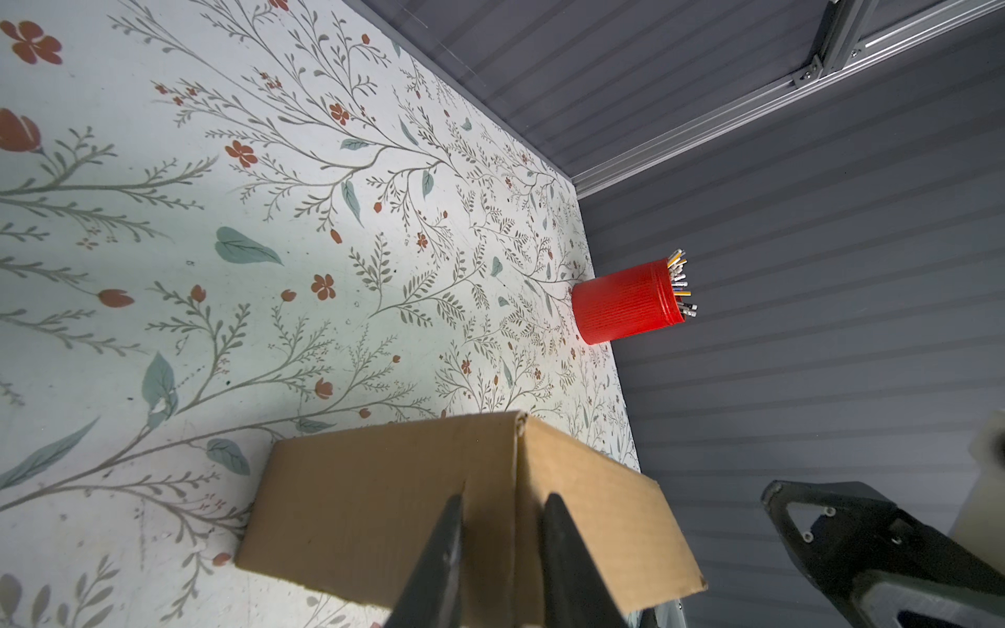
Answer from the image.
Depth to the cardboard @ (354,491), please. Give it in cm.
The cardboard @ (354,491) sits about 13.0 cm away.
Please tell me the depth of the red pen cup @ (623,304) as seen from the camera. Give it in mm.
Roughly 547 mm from the viewpoint.
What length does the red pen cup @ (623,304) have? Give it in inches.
Around 5.9 in long.
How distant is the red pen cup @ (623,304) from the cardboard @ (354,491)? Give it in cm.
Somewhere around 48.8 cm.
